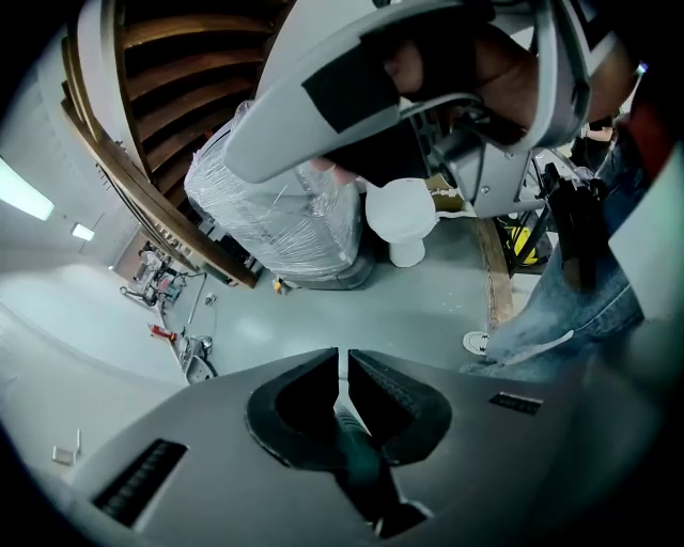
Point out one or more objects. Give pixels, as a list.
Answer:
- dark handle (344, 428)

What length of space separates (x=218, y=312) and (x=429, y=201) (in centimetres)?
230.7

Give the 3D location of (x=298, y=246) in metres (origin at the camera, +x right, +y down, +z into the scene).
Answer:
(-0.218, -0.139, 0.804)

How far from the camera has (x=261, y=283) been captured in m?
1.58

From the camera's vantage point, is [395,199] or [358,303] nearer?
[395,199]

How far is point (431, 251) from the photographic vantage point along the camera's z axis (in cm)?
106.5

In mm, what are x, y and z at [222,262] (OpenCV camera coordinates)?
(-1078, -102, 1280)

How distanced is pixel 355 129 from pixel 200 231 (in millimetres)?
1580

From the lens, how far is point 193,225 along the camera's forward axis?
1.01 meters

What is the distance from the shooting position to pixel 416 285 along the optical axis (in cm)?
98.9

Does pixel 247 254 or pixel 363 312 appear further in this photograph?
pixel 247 254

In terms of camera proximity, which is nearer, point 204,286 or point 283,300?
point 283,300

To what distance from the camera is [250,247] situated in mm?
921

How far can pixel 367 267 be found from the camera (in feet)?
3.42

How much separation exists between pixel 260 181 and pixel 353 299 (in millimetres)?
1076

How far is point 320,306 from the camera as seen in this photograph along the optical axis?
118.4 cm

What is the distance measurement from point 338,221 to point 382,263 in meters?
0.54

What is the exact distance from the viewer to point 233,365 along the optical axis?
1.20 meters
